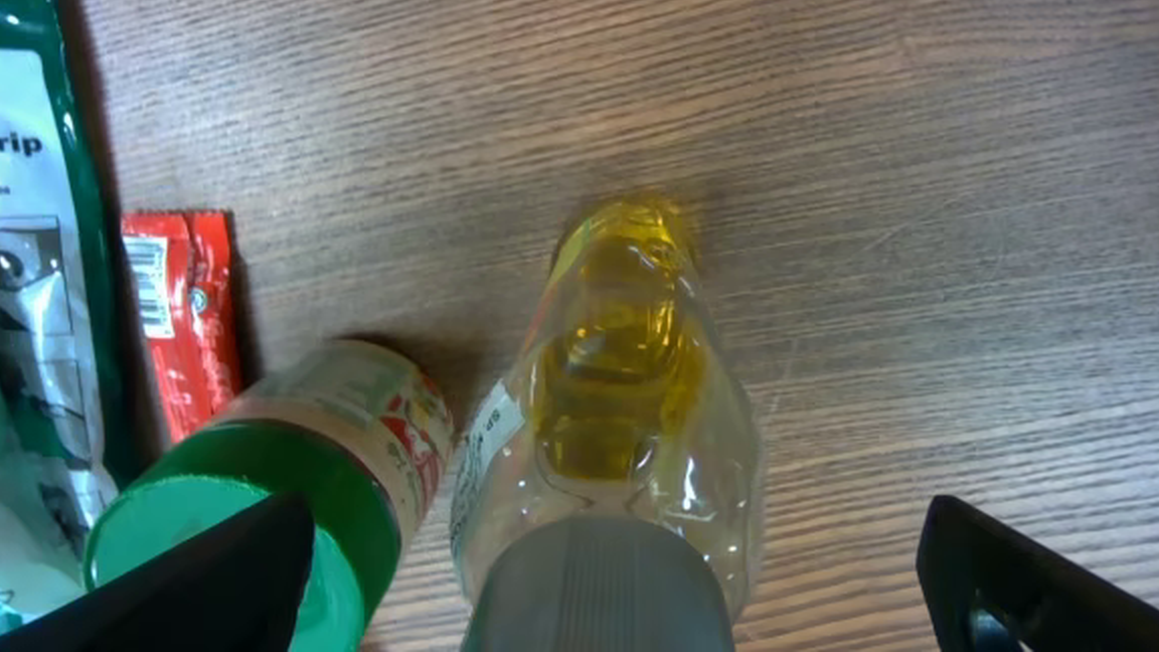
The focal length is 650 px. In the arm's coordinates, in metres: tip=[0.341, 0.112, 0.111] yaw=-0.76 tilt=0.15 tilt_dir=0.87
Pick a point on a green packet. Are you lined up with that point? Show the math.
Green packet: pixel (47, 300)
Spot straight below the gripper: (620, 292)
Offset right in the image ≈ -0.180 m
Offset up in the image ≈ 0.000 m
Image right, in the arm's axes = (cos(yaw), sin(yaw)) = (cos(-0.76), sin(-0.76)) = (0.725, -0.689)
Image up, in the arm's axes = (-sin(yaw), cos(yaw)) = (0.689, 0.725)
Move = offset right * image right + offset up * image up = -0.180 * (0.725, -0.689) + 0.000 * (0.689, 0.725) = (-0.131, 0.124) m
New position = tip + move = (0.341, 0.112) + (-0.131, 0.124) = (0.210, 0.236) m
Distance to move = sqrt((-0.131)^2 + 0.124^2) = 0.180 m
Lined up (within 0.02 m)? 0.180 >= 0.02, so no
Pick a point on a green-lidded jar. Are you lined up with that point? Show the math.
Green-lidded jar: pixel (333, 433)
Spot straight below the gripper: (620, 292)
Offset right in the image ≈ -0.073 m
Offset up in the image ≈ -0.021 m
Image right, in the arm's axes = (cos(yaw), sin(yaw)) = (cos(-0.76), sin(-0.76)) = (0.725, -0.689)
Image up, in the arm's axes = (-sin(yaw), cos(yaw)) = (0.689, 0.725)
Move = offset right * image right + offset up * image up = -0.073 * (0.725, -0.689) + (-0.021) * (0.689, 0.725) = (-0.067, 0.035) m
New position = tip + move = (0.341, 0.112) + (-0.067, 0.035) = (0.274, 0.147) m
Distance to move = sqrt((-0.067)^2 + 0.035^2) = 0.076 m
Lined up (within 0.02 m)? 0.076 >= 0.02, so no
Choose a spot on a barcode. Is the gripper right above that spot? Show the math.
Barcode: pixel (145, 248)
Spot straight below the gripper: (620, 292)
Offset right in the image ≈ -0.151 m
Offset up in the image ≈ 0.015 m
Image right, in the arm's axes = (cos(yaw), sin(yaw)) = (cos(-0.76), sin(-0.76)) = (0.725, -0.689)
Image up, in the arm's axes = (-sin(yaw), cos(yaw)) = (0.689, 0.725)
Move = offset right * image right + offset up * image up = -0.151 * (0.725, -0.689) + 0.015 * (0.689, 0.725) = (-0.099, 0.115) m
New position = tip + move = (0.341, 0.112) + (-0.099, 0.115) = (0.242, 0.227) m
Distance to move = sqrt((-0.099)^2 + 0.115^2) = 0.152 m
Lined up (within 0.02 m)? 0.152 >= 0.02, so no
